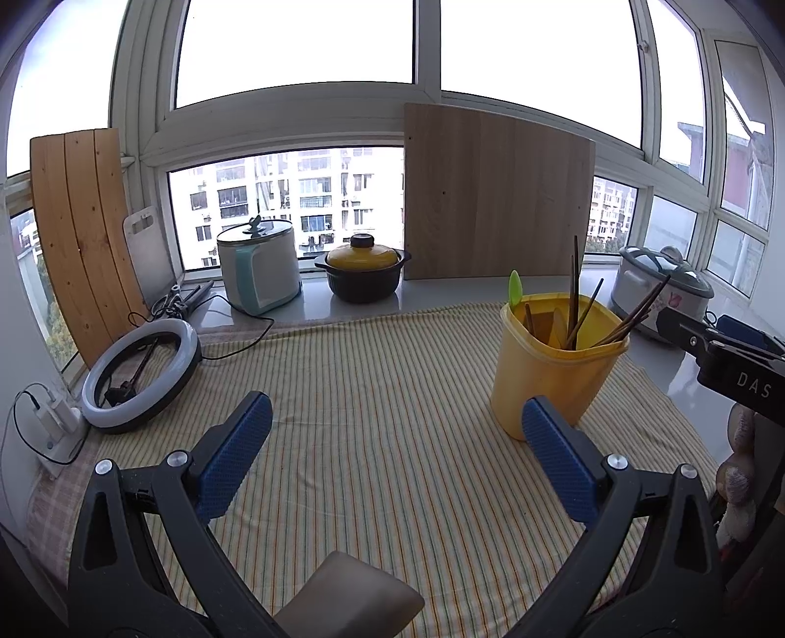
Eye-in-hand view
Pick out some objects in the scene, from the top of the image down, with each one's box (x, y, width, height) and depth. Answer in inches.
wooden plank panel: [404, 104, 191, 175], 25.6 in
white cutting board: [123, 206, 51, 101], 20.1 in
white rice cooker: [216, 215, 85, 100], 20.0 in
black pot yellow lid: [326, 233, 73, 38], 22.8 in
green plastic spoon: [508, 270, 15, 41], 12.1 in
yellow plastic bucket: [491, 293, 138, 147], 10.4 in

